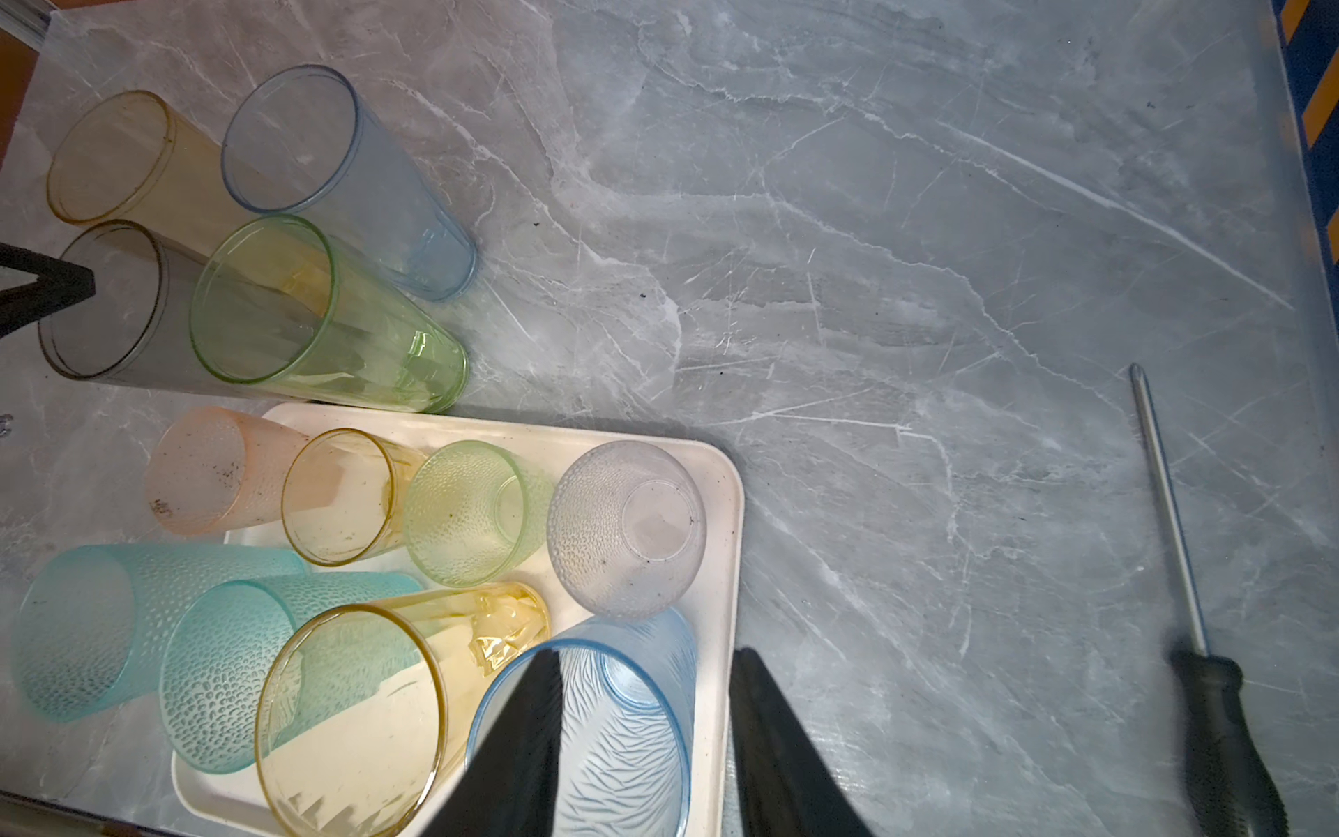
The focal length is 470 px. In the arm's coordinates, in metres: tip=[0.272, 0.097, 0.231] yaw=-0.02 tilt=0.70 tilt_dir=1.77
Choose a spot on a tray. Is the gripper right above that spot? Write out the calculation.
Tray: at (220, 797)
Where the gripper would land: (710, 562)
Error right in the picture ≈ -0.345 m
Error up in the picture ≈ -0.152 m
Picture right, in the arm's axes = (cos(yaw), sin(yaw)) = (cos(-0.02), sin(-0.02)) = (1.000, -0.020)
Picture up, in the arm's axes = (-sin(yaw), cos(yaw)) = (0.020, 1.000)
Move = error right · picture right + error up · picture up = -0.345 · (1.000, -0.020) + (-0.152) · (0.020, 1.000) = (-0.348, -0.145) m
Goal = tip + move = (0.272, 0.097) + (-0.348, -0.145) = (-0.076, -0.048) m
Distance to move = √((-0.348)² + (-0.145)²) = 0.377 m
Lined up (within 0.02 m)? 0.377 ≥ 0.02, so no
